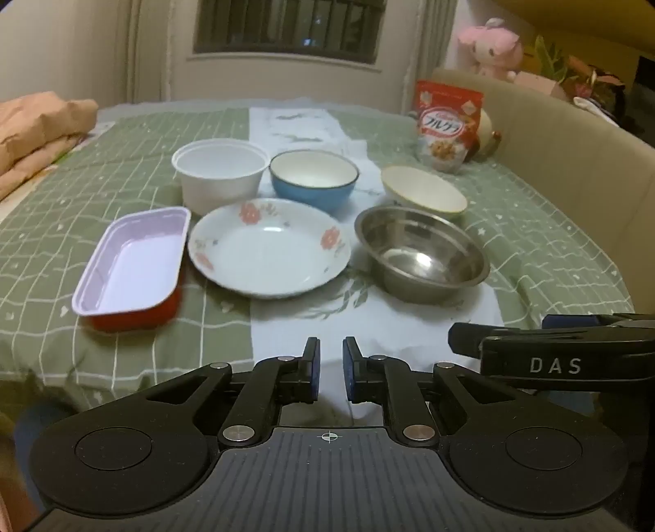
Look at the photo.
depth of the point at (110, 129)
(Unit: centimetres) 78.1 centimetres
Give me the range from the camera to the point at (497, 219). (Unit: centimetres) 55.2 centimetres
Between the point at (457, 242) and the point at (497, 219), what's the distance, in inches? 9.4 inches
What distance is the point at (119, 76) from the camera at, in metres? 1.491 metres
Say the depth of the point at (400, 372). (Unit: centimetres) 9.3 centimetres
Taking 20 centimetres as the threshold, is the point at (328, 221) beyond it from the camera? yes
